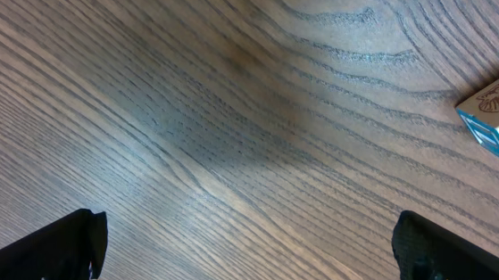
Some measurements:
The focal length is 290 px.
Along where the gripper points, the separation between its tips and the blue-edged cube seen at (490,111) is 1.9 inches.
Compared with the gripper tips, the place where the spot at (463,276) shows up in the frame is lower.
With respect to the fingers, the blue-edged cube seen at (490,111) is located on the right.
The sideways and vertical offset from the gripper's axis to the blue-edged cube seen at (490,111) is 4.5 inches to the right and 0.8 inches up.
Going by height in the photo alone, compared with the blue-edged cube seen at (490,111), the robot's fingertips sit lower.
